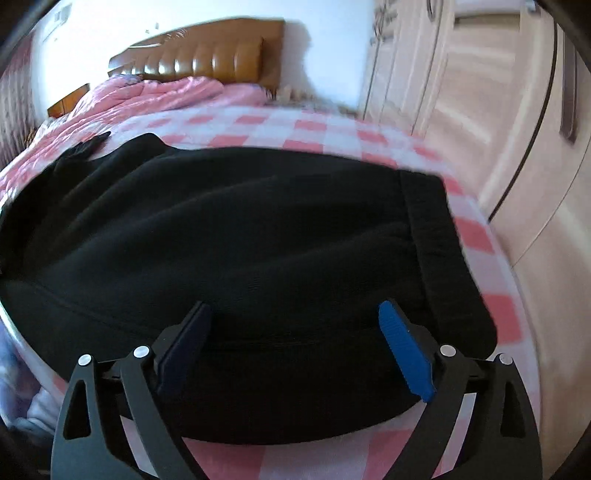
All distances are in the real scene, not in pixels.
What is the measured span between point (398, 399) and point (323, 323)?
2.45 inches

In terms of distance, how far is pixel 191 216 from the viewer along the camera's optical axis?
5.77 inches

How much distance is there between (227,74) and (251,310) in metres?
1.740

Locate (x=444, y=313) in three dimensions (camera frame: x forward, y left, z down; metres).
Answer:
(0.109, -0.086, 0.040)

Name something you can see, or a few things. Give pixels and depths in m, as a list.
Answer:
- waistband [439, 251]: 0.136 m

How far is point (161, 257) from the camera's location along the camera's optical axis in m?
0.133

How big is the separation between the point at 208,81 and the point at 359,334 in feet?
5.047

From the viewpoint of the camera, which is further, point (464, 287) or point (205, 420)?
point (464, 287)

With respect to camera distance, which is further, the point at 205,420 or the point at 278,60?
the point at 278,60

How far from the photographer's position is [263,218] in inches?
5.81

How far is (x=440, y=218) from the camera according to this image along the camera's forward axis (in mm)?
155

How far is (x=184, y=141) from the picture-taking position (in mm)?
308

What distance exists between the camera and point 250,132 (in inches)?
13.11

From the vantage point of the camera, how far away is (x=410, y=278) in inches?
5.00

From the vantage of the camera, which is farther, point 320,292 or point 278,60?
point 278,60

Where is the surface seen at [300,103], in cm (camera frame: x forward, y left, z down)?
(129.9, -2.3, -93.2)

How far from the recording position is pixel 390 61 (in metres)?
0.664

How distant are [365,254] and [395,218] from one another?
0.045 m
